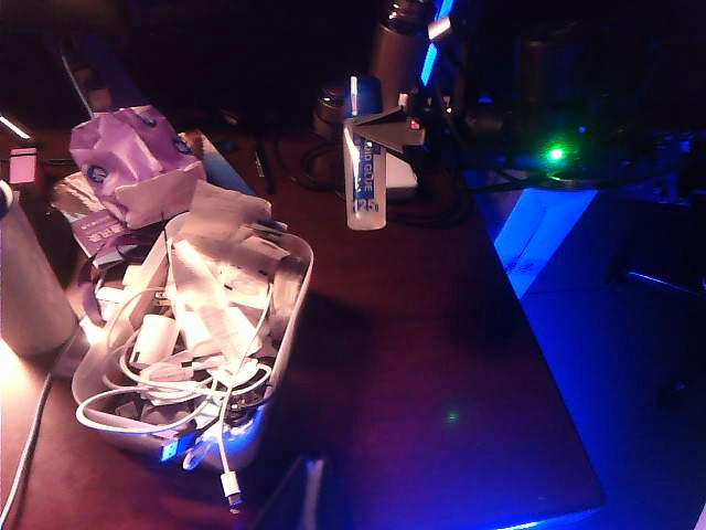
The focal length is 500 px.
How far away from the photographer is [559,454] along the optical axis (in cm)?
50.9

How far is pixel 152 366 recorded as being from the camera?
0.431 meters

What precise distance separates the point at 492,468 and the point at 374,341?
0.570 ft

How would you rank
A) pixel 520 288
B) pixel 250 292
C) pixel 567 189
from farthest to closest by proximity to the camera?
pixel 520 288 > pixel 250 292 > pixel 567 189

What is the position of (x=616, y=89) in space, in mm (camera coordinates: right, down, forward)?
(183, -127, 363)

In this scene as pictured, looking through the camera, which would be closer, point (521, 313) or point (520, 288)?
point (521, 313)

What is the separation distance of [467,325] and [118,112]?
47.8 centimetres

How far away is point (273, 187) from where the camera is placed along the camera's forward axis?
0.673 m

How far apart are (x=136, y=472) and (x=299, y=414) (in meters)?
0.150

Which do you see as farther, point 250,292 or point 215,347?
point 250,292

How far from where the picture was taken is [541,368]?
22.39 inches

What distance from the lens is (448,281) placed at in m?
0.625

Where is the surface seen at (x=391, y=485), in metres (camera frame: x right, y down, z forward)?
(0.027, 0.204, 0.468)

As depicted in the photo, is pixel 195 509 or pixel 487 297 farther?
pixel 487 297

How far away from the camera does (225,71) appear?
0.789 metres

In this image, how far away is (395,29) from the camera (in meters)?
0.623

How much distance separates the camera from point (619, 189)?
1.232ft

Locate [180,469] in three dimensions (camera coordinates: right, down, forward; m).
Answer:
(-0.162, 0.181, 0.449)

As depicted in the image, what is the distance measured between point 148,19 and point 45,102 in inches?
7.98

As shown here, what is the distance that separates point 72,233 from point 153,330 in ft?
0.723

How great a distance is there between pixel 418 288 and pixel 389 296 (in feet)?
0.129

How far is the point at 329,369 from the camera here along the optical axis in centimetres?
52.9

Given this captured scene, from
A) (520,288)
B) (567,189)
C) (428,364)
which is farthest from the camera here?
(520,288)
